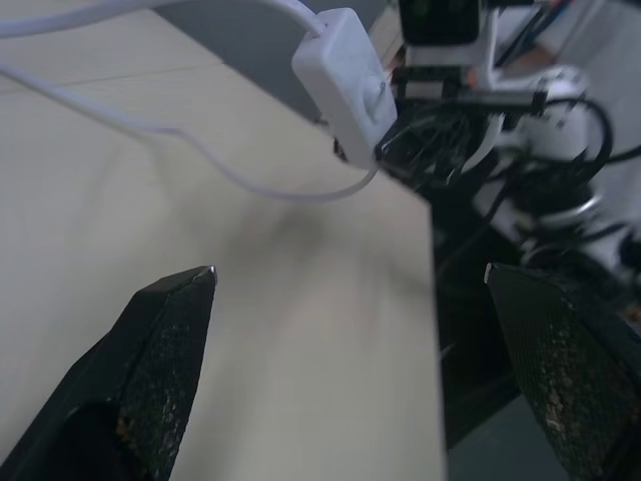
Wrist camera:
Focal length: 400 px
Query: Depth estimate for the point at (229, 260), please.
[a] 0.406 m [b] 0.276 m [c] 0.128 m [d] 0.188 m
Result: b
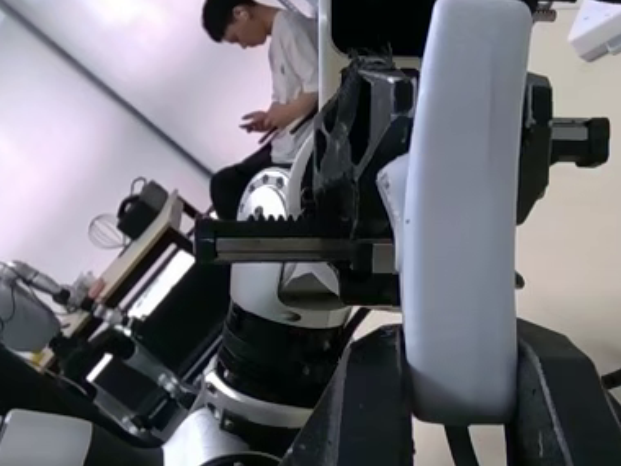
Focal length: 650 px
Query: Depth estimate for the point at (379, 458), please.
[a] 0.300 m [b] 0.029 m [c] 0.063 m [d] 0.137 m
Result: c
